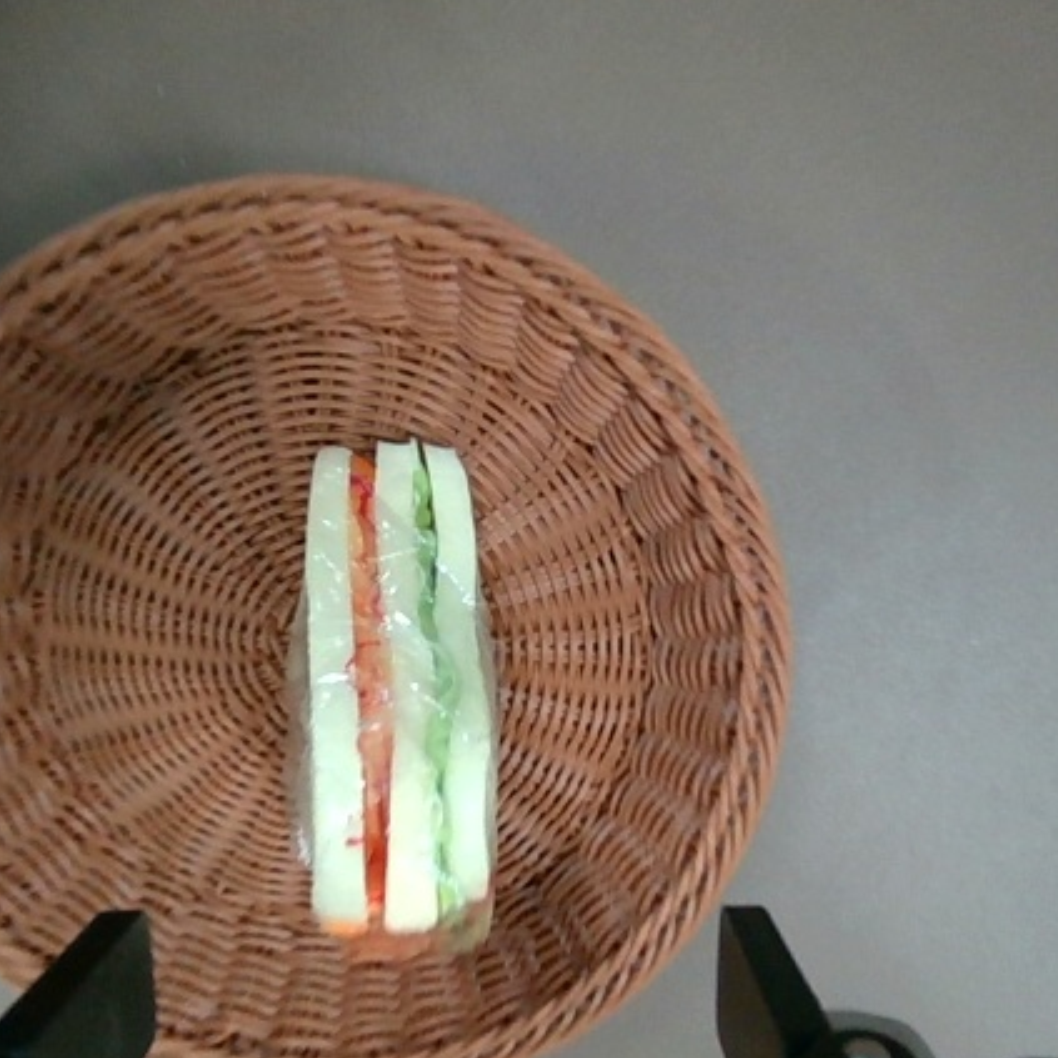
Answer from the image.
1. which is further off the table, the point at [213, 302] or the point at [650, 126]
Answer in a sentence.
Of the point at [213, 302] and the point at [650, 126], the point at [213, 302] is higher.
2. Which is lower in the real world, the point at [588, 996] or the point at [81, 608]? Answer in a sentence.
Of the point at [588, 996] and the point at [81, 608], the point at [81, 608] is lower.
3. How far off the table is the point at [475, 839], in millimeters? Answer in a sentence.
Relative to the table, the height of the point at [475, 839] is 103 mm.
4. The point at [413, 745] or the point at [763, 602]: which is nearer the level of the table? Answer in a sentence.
Of the point at [413, 745] and the point at [763, 602], the point at [763, 602] is lower.
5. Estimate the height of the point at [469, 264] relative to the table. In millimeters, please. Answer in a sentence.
Measured up from the table, the point at [469, 264] is at 52 mm.
